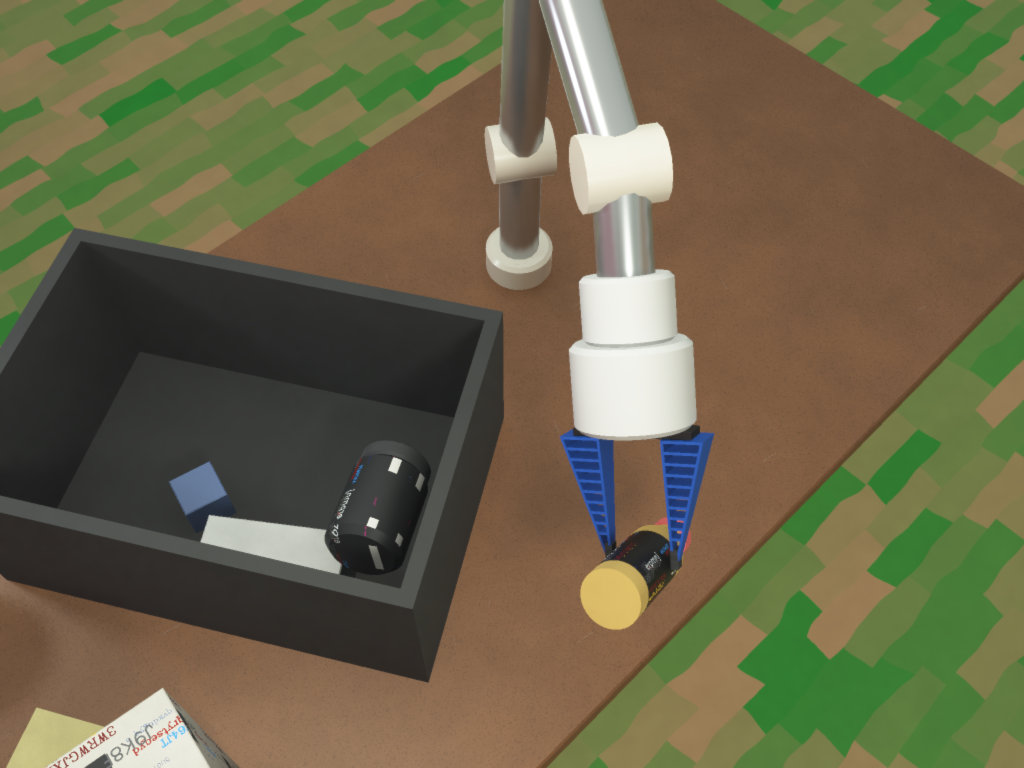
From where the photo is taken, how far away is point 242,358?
3.237ft

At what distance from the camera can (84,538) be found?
0.750 m

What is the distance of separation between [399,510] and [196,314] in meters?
0.285

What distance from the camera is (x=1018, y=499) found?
5.968ft

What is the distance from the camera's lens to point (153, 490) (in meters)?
0.942

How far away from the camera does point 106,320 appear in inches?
37.44

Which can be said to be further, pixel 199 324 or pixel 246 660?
pixel 199 324

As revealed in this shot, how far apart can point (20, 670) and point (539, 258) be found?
0.598 metres

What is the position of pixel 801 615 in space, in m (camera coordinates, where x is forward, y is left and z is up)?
(1.704, -0.476, -0.381)

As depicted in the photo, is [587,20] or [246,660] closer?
[587,20]

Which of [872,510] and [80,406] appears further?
[872,510]

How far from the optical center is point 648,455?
967 mm

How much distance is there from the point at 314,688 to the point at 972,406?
1492 millimetres

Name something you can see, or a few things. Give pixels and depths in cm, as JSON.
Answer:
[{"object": "bottle", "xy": [630, 577], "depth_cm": 67.6}, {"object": "block", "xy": [202, 496], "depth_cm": 89.6}]

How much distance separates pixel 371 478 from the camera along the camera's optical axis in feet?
2.700

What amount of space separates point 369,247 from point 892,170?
1.935ft

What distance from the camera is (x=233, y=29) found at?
2486mm

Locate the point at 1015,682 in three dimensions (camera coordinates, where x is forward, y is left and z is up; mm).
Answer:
(1645, -799, -474)
